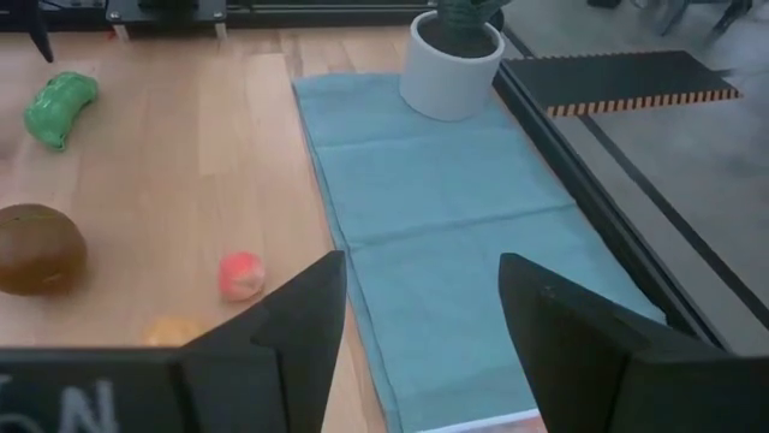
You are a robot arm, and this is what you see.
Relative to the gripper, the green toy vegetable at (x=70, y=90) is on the left.
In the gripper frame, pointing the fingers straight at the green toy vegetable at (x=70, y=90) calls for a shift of 294mm left and 37mm up.
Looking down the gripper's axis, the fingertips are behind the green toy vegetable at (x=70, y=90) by 270mm.
